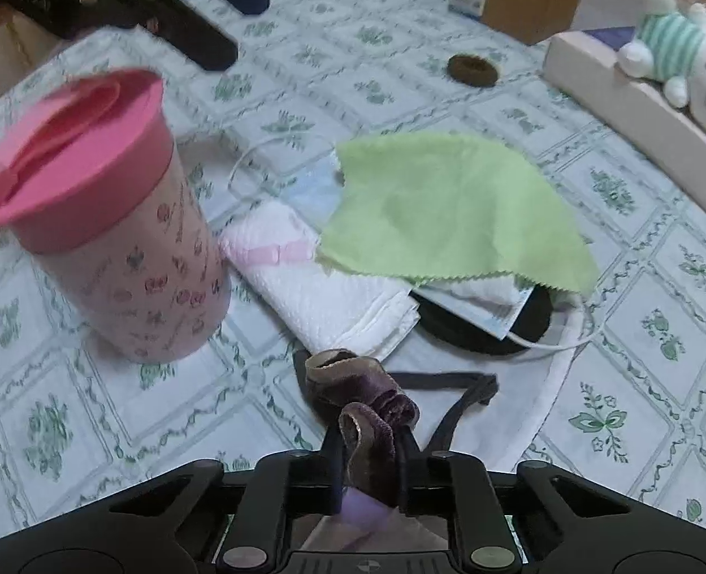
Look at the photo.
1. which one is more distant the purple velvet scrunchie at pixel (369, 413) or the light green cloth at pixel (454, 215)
the light green cloth
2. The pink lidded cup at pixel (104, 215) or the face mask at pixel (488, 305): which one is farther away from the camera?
the face mask
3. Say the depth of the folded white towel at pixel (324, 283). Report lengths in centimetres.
about 20 centimetres
